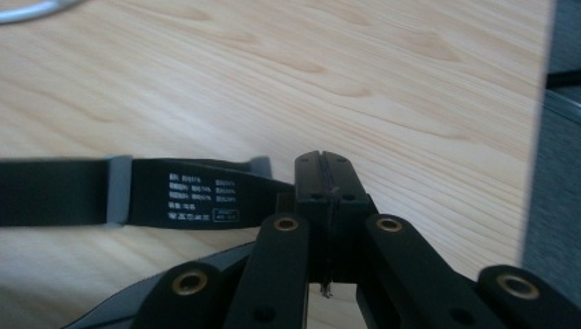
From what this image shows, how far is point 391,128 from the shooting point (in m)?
0.180

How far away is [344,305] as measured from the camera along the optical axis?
0.135m

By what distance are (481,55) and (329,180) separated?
0.197 metres

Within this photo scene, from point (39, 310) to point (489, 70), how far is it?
0.950ft

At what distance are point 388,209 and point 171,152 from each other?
0.389 feet

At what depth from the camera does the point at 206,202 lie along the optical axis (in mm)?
113

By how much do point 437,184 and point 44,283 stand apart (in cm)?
19.7

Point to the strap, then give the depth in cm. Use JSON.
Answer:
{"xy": [137, 196], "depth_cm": 13.0}

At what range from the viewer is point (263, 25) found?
201mm

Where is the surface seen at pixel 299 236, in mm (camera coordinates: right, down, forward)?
(2, 17, 68)

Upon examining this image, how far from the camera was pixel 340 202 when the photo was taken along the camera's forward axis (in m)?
0.078

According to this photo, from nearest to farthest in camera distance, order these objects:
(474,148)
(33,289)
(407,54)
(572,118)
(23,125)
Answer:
(33,289) → (23,125) → (474,148) → (407,54) → (572,118)

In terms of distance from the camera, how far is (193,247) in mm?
139

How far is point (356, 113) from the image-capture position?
181mm

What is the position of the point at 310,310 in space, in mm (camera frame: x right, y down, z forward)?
(9, 66, 134)

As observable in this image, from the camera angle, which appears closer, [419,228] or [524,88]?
[419,228]

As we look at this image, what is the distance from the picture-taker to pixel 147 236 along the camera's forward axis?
0.138 meters

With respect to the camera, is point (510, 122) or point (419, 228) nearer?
point (419, 228)
